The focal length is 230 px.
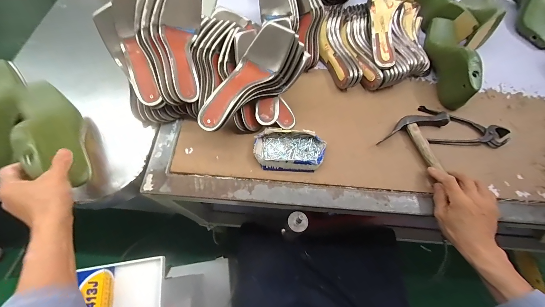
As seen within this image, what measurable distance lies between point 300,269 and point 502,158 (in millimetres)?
485

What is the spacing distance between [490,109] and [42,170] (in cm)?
85.5

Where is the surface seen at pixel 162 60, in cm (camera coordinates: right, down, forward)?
(-20.6, -17.4, 43.0)

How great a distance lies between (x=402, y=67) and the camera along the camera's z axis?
0.505 metres

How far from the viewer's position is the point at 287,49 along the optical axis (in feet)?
1.326

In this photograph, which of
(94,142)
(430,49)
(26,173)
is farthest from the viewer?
(430,49)

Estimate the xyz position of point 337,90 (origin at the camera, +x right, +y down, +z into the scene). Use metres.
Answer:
(0.148, -0.143, 0.526)

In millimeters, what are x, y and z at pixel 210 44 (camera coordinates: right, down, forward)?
(-131, -230, 485)

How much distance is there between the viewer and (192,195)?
423mm

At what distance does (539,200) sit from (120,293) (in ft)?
2.606

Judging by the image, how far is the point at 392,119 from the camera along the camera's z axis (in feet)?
1.615

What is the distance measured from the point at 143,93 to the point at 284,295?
52.1 cm

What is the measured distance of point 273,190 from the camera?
0.425 meters

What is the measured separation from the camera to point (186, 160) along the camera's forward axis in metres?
0.446

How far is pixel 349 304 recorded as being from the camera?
0.512 metres

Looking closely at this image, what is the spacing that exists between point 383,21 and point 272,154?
1.265 ft

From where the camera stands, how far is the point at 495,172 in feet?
1.438

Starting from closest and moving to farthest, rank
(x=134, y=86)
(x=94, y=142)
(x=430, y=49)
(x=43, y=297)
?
(x=43, y=297) < (x=134, y=86) < (x=94, y=142) < (x=430, y=49)

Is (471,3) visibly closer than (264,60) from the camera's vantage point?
No

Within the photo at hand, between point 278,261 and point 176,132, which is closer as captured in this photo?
point 176,132

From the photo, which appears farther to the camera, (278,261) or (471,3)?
(471,3)

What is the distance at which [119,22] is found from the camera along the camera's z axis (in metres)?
0.452

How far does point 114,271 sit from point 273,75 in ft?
1.593
